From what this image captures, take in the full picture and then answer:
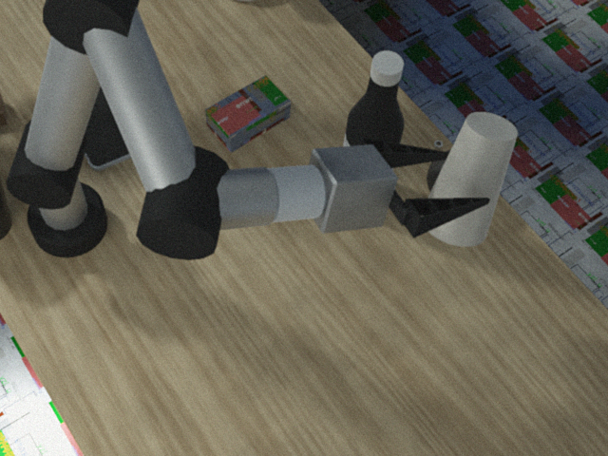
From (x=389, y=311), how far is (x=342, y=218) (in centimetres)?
24.2

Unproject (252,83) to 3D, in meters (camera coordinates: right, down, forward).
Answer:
(-0.063, -0.177, 1.058)

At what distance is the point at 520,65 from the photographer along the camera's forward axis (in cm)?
237.0

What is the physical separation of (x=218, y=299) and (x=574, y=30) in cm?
183.5

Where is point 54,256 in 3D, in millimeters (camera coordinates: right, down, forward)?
(-277, 31, 960)

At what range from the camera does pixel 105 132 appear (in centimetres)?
104.2

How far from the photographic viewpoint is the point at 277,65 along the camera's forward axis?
111.8 cm

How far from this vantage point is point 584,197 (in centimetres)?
216.4

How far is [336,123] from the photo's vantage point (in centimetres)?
107.6

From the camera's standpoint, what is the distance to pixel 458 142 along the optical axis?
78.3 centimetres

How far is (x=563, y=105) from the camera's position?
2306 millimetres

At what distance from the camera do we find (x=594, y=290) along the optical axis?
203.4 centimetres

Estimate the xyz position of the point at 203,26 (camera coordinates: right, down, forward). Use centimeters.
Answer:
(-13.3, -26.7, 114.5)

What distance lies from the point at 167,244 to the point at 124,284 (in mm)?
286

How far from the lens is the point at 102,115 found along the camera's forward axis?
105.4 cm
